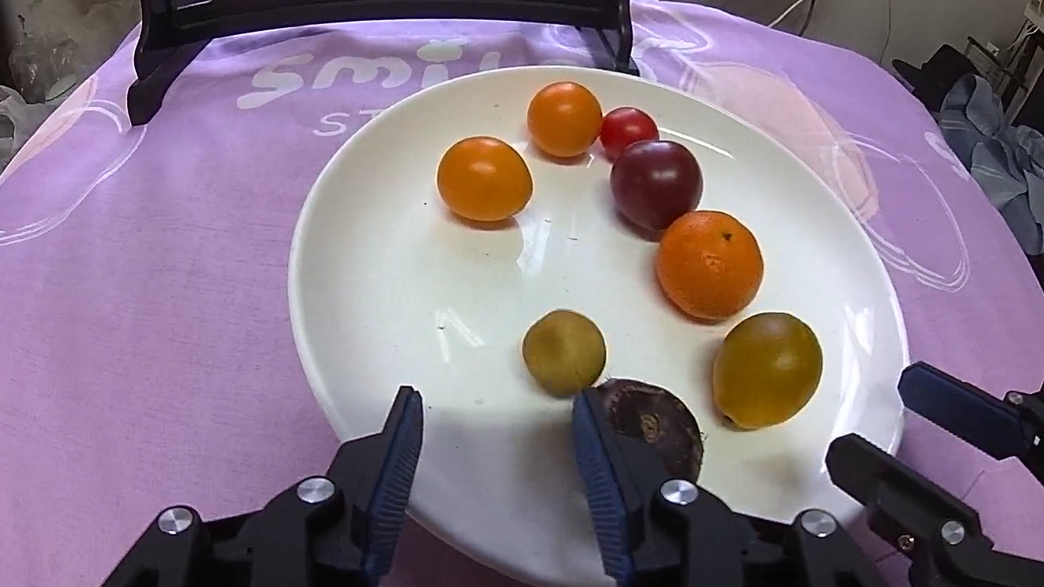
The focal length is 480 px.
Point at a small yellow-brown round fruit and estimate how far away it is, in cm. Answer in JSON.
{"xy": [565, 347], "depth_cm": 14.1}
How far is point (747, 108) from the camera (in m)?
0.290
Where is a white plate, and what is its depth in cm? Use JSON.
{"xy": [401, 294], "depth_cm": 17.8}
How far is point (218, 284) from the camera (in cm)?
17.7
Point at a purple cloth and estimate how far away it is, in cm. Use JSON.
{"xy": [104, 367], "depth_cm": 14.6}
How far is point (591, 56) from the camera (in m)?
0.310
